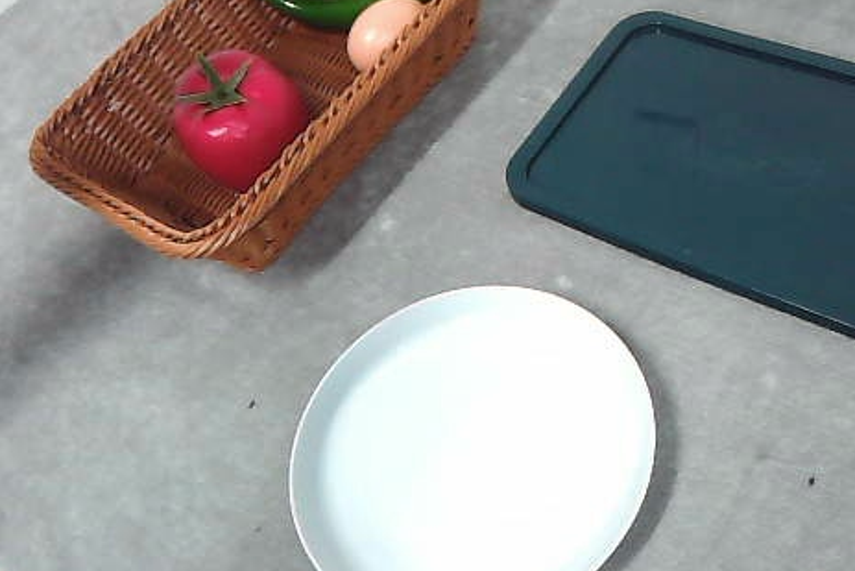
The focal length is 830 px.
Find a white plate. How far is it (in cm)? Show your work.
Pixel: (473, 446)
Edge pixels: (303, 543), (642, 374)
Apparent size = sqrt((642 - 303)^2 + (543 - 374)^2) = 379 px
Real size ≈ 18.4 cm
Distance from the camera = focal length * real size / apparent size = 830 * 18.4 / 379 = 40.3 cm
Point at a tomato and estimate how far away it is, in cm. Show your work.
Pixel: (239, 111)
Edge pixels: (189, 156), (275, 70)
Apparent size = sqrt((275 - 189)^2 + (156 - 70)^2) = 122 px
Real size ≈ 7.1 cm
Distance from the camera = focal length * real size / apparent size = 830 * 7.1 / 122 = 48.3 cm
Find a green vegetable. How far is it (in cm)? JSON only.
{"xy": [318, 12], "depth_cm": 56.6}
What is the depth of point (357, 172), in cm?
53.5
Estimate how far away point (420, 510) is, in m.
0.41
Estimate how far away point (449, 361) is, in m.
0.45
